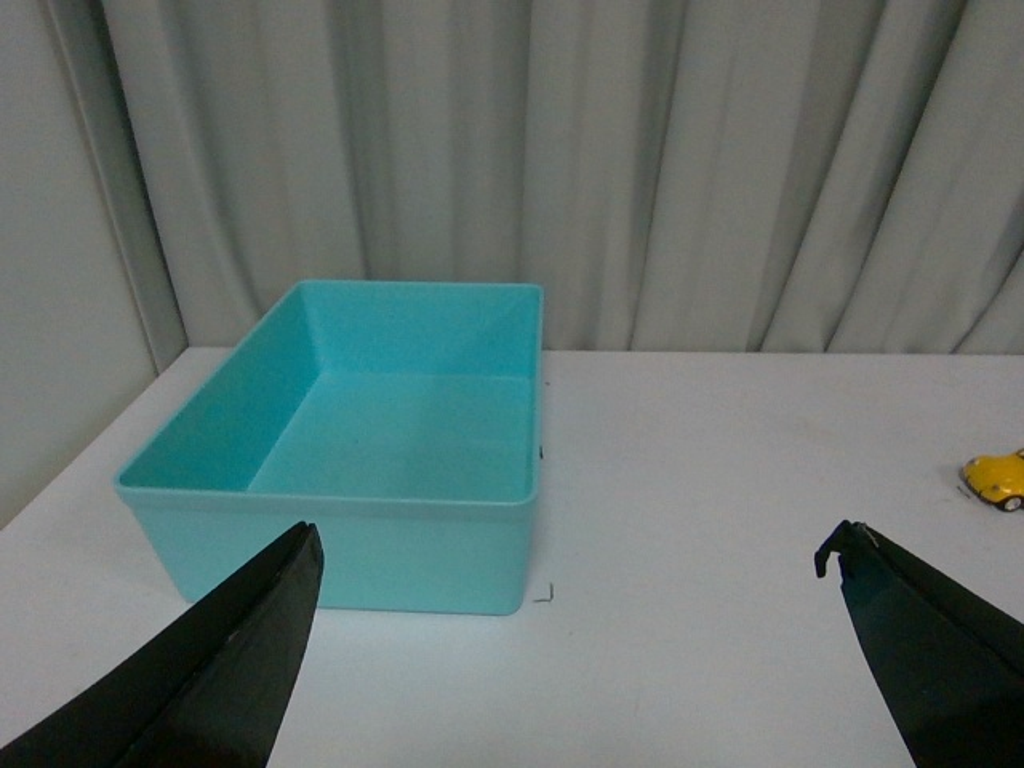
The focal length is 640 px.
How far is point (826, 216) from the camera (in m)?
0.60
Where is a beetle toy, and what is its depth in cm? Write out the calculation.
Position in the image: (999, 477)
Opposite edges: (992, 455), (992, 504)
Span in pixels = 504 − 455 = 49 px
Real span ≈ 4.0 cm
Distance = focal length × real span ÷ span in pixels = 640 × 4.0 ÷ 49 = 52.2 cm
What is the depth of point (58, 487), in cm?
50.8
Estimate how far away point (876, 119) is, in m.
0.55
